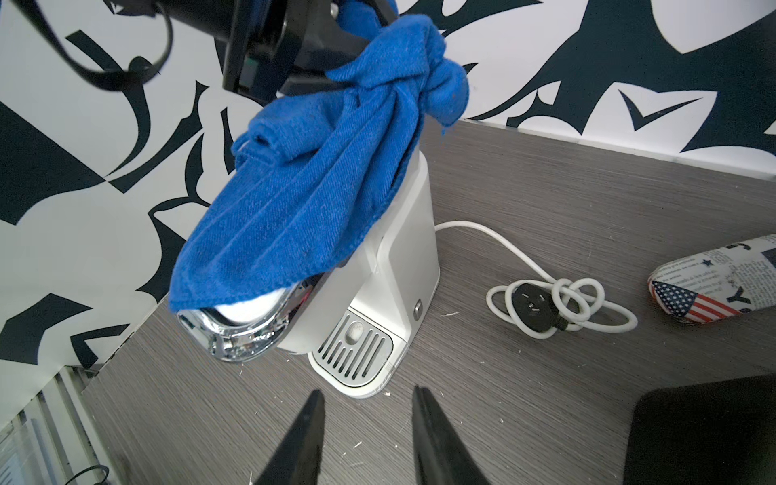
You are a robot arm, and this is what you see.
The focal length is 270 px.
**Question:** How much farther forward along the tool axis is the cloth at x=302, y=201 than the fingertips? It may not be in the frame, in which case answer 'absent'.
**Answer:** about 7.0 cm

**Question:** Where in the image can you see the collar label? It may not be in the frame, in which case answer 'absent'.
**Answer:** absent

